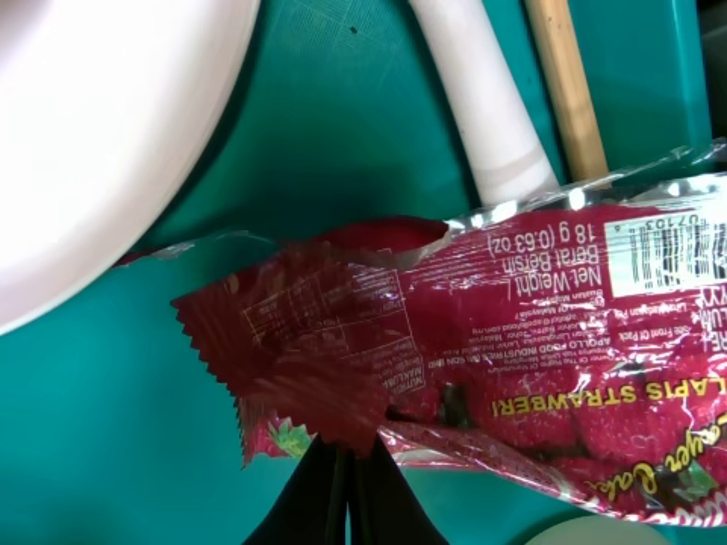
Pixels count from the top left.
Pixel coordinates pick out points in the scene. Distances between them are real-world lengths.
1. Can you measure the point at (138, 137) to the point at (184, 23)? Tell me briefly.
I get 23 mm.
2. Depth of the point at (526, 217) from the viewer? Tell me briefly.
About 92 mm from the camera.
3. Depth of the point at (420, 250) from the viewer? Tell me briefly.
Its depth is about 95 mm.
4. What distance separates the point at (184, 23) from the camera? Tell me briefly.
90 mm or so.
5. Give the 3D distance separating the point at (526, 217) and the point at (655, 327). Tell me briefly.
roughly 30 mm
6. Estimate the distance that separates the point at (658, 498) and the point at (549, 286). Tell me briefly.
They're about 44 mm apart.
